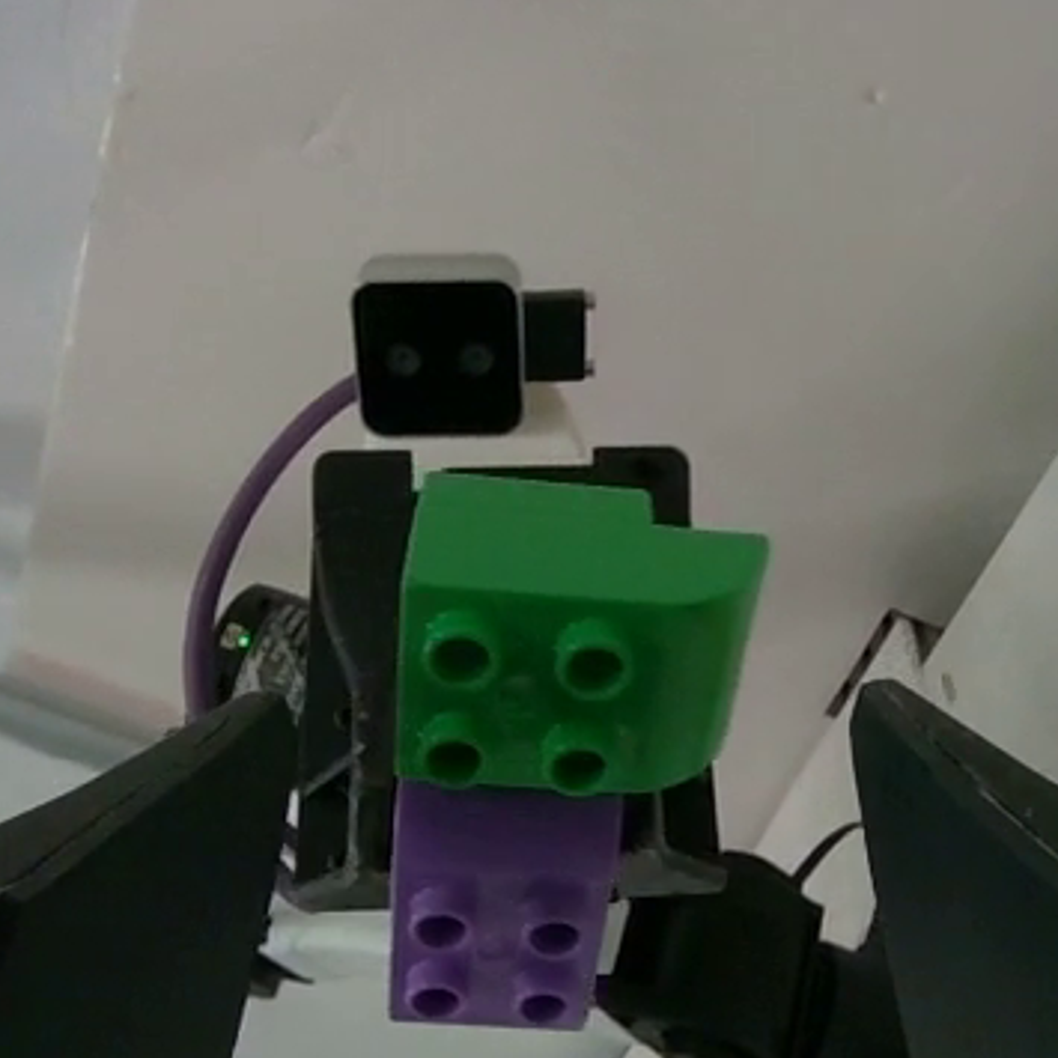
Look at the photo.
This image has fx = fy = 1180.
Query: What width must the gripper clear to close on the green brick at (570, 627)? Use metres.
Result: 0.041 metres.
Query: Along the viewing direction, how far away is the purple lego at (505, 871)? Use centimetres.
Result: 15.9 centimetres.
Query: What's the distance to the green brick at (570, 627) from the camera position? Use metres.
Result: 0.137 metres.
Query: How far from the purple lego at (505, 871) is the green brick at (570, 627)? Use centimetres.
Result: 4.2 centimetres.
